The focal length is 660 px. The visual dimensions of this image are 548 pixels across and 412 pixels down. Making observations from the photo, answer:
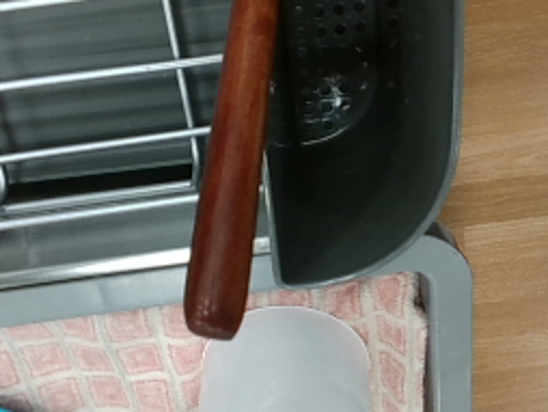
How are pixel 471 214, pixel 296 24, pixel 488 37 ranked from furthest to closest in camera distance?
pixel 471 214
pixel 488 37
pixel 296 24

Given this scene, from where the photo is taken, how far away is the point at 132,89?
0.291 m

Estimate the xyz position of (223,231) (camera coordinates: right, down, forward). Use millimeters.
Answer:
(-9, 5, 121)

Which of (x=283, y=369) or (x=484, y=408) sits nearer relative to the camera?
(x=283, y=369)

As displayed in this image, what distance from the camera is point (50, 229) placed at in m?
0.259

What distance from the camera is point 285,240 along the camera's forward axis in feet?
0.704

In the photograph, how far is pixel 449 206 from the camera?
365 mm

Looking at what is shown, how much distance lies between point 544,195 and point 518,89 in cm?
6.5

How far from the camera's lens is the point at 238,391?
0.783 ft

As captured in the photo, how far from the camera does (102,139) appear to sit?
30.1 cm

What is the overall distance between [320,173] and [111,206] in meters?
0.085

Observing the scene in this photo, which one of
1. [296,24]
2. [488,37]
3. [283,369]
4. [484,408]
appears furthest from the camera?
[484,408]

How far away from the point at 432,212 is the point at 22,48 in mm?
192

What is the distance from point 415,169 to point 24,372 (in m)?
0.191

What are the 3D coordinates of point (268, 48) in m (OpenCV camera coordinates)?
(-0.001, -0.033, 0.140)

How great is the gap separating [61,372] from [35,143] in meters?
0.103

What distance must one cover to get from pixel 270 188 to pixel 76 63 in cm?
14.2

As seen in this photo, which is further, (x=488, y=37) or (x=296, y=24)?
(x=488, y=37)

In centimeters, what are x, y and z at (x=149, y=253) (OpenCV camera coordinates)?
(-4.4, 1.7, 23.2)

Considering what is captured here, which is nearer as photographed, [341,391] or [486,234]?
[341,391]

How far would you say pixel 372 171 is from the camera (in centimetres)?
24.2

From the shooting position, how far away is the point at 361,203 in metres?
0.229

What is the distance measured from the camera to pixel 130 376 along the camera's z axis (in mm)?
286
